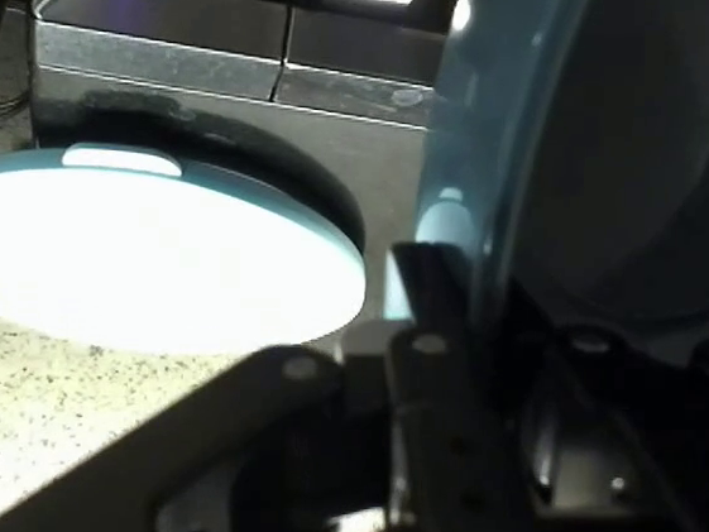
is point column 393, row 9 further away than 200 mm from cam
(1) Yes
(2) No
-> 1
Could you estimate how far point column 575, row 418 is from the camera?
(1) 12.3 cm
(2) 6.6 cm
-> 1
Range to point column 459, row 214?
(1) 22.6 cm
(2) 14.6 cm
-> 2
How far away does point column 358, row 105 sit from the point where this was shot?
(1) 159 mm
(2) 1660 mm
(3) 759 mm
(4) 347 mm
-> 4
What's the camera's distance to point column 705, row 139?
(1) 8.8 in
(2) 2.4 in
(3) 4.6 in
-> 1
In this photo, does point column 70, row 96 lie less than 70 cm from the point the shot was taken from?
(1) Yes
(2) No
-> 1
